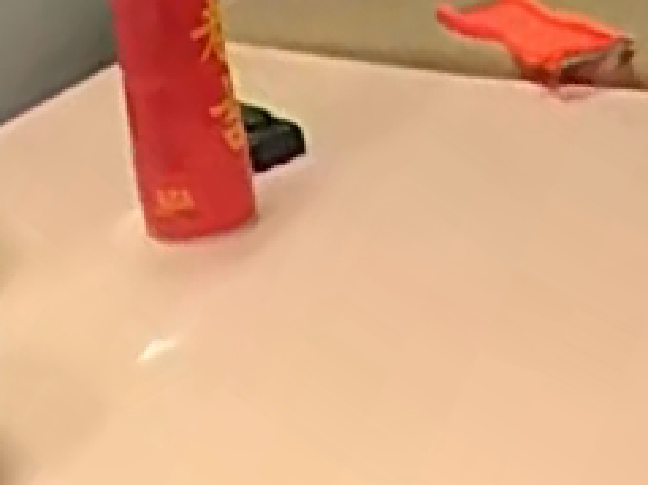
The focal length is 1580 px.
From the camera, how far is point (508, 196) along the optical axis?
3.136ft

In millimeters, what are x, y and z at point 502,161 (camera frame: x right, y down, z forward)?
(108, -49, 950)

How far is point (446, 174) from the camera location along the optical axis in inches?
38.26

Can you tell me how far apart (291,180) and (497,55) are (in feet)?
0.59

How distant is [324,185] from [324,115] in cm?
5.2

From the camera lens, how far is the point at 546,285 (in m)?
0.96

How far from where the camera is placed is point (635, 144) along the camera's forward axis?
0.89 metres

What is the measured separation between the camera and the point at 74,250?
3.227ft

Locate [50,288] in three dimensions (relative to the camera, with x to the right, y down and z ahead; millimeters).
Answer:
(-171, 29, 1011)

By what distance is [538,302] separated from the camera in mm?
968

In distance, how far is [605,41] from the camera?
39.30 inches

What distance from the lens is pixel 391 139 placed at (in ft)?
3.16

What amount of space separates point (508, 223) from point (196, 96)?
22.5cm

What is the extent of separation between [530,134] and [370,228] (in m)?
0.13

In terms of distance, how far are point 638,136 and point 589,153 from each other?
3.5 centimetres

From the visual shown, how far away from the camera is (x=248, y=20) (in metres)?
1.15

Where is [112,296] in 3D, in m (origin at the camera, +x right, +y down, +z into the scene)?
(-0.131, 0.034, 1.003)

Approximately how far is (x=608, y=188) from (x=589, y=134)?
0.111ft
